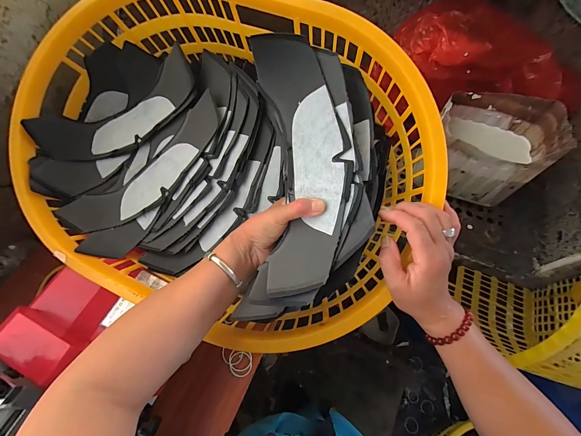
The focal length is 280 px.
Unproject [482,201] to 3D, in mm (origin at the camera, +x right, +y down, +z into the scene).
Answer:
(421, -36, 608)

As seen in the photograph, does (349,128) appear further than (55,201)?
No

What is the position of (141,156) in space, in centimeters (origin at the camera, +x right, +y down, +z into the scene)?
(-25.9, -10.8, 48.4)

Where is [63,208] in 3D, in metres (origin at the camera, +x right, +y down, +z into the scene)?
(-0.360, -0.014, 0.440)

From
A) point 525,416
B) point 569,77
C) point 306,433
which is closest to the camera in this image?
point 525,416

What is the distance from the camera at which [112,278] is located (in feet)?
1.264

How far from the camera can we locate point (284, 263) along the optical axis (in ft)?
0.999

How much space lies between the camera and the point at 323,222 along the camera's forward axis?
12.29 inches

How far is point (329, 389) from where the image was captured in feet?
3.761

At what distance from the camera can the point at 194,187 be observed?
1.455ft

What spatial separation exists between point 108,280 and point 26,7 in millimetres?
571

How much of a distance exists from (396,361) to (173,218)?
45.25 inches

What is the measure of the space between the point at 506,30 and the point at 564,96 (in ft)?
1.067

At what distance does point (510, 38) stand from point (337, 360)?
1189 millimetres

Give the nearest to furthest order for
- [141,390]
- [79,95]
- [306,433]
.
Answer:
[141,390], [306,433], [79,95]

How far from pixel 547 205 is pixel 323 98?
0.617 m

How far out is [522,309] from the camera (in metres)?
0.923

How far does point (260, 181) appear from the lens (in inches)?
17.87

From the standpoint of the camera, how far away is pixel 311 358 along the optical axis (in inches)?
47.09

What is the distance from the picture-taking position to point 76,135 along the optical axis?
47.7 cm

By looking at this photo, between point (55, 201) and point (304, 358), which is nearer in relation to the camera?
point (55, 201)

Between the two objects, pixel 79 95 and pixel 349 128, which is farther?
pixel 79 95

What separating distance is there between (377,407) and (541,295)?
72.6 centimetres
